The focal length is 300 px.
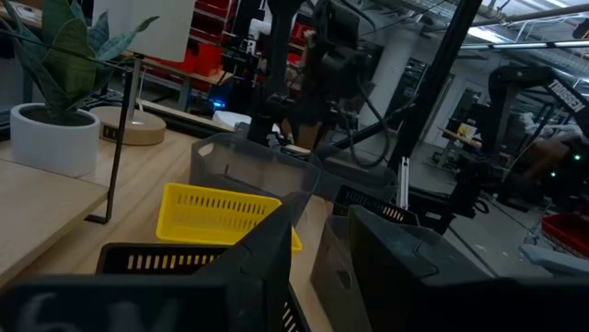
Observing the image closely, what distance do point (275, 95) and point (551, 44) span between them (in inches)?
186.31

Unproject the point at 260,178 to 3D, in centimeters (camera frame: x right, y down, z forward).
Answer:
(-6.7, 1.7, 55.7)

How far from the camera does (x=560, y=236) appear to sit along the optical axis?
84.57 inches

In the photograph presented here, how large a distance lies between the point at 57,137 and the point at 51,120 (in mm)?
56

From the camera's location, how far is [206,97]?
282.9 cm

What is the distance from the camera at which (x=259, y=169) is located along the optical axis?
55.6 centimetres

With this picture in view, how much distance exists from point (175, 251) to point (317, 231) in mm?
263

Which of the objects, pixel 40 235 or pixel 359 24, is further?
pixel 359 24

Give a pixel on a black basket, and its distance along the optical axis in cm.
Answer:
(175,261), 27.9 cm

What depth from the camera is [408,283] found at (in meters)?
0.064

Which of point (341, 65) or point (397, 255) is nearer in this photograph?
point (397, 255)

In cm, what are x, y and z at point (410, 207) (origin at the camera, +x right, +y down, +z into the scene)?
(29.9, 10.2, 77.7)

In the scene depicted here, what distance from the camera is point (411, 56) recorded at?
3.903 meters

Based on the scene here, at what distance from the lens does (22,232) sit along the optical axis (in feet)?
0.771

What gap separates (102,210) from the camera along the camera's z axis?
354mm

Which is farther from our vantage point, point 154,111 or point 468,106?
point 468,106

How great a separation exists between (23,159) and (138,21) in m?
0.294

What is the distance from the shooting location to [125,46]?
43.7cm
